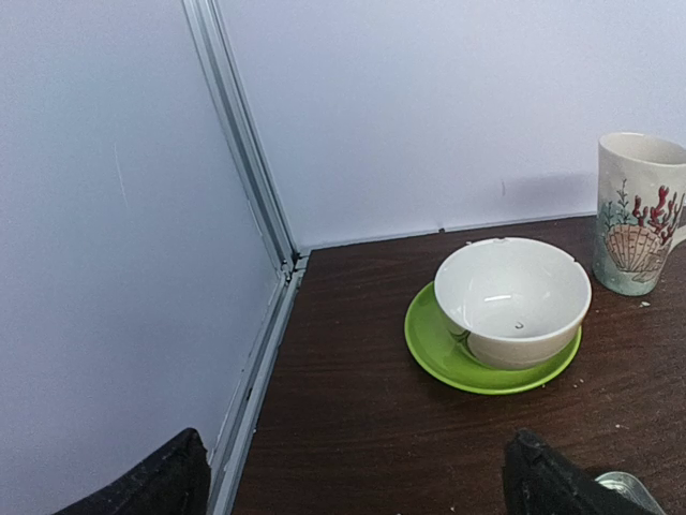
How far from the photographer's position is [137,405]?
220mm

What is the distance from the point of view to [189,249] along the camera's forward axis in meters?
0.319

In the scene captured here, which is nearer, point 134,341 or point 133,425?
point 133,425

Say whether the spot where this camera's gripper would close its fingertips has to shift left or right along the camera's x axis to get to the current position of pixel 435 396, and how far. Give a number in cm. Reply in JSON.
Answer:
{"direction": "right", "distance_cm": 6.3}

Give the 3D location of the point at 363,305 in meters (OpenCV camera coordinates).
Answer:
(0.012, 0.038, 0.368)

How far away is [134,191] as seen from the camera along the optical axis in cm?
24.9

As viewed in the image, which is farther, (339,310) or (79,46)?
(339,310)

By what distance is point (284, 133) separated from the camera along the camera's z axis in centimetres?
43.6

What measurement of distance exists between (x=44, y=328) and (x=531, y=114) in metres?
0.515

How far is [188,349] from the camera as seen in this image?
0.963ft

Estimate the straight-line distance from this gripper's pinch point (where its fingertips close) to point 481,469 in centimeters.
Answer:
15.8

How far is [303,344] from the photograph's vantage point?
0.340m

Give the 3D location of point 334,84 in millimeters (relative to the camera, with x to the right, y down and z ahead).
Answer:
(-20, -221, 395)

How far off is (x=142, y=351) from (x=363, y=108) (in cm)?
35.5

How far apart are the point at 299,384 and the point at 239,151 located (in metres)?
0.296

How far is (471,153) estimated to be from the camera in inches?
16.73

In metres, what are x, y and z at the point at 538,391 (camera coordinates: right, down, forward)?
(0.141, 0.093, 0.237)

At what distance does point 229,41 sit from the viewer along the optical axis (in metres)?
0.370

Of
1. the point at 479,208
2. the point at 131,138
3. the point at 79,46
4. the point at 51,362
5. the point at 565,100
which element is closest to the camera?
the point at 51,362

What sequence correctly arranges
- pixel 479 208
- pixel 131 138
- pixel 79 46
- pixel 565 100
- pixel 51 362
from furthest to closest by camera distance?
pixel 479 208
pixel 565 100
pixel 131 138
pixel 79 46
pixel 51 362

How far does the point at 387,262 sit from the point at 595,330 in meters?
0.242

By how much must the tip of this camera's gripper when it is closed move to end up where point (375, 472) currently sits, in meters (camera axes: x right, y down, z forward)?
(0.015, 0.085, 0.124)

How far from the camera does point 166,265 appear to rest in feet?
0.926

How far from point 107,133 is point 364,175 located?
12.37 inches

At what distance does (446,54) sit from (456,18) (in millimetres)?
46

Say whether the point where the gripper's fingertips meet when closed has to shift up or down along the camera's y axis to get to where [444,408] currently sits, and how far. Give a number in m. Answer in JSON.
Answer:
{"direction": "down", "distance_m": 0.051}

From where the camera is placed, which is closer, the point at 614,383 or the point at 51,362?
the point at 51,362
